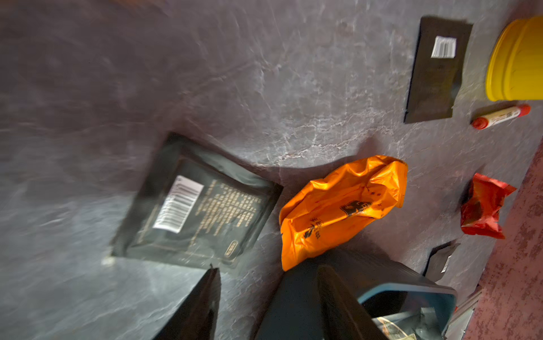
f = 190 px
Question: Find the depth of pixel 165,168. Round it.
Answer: approx. 11cm

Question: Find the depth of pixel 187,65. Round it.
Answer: approx. 11cm

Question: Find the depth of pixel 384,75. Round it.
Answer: approx. 17cm

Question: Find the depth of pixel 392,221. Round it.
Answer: approx. 24cm

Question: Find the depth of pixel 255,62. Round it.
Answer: approx. 12cm

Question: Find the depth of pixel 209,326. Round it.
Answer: approx. 8cm

